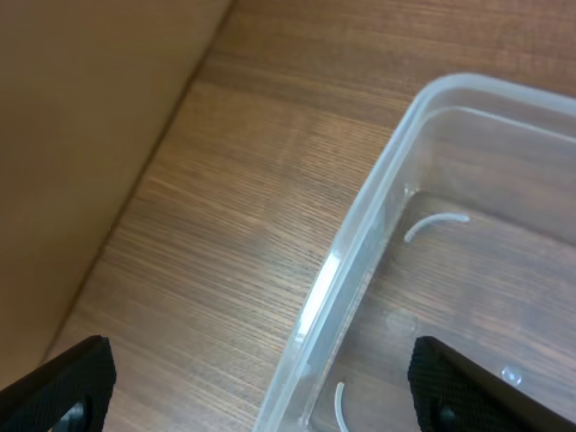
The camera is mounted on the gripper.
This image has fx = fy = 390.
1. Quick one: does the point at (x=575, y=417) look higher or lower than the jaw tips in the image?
Lower.
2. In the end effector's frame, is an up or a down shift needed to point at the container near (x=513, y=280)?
Down.
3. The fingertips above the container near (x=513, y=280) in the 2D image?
No.
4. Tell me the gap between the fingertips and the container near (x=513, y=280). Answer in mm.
About 184 mm.
